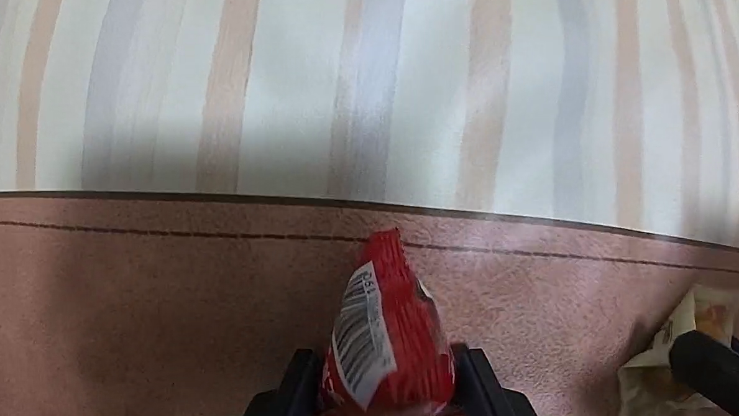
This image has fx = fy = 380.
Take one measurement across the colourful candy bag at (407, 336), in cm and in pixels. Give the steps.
Physical span ≈ 2.9 cm
Edges: (334, 324), (448, 344)
Span in pixels = sqrt((448 - 334)^2 + (344 - 324)^2) = 116 px
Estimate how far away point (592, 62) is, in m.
0.114
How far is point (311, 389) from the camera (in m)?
0.097
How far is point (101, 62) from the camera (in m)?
0.097
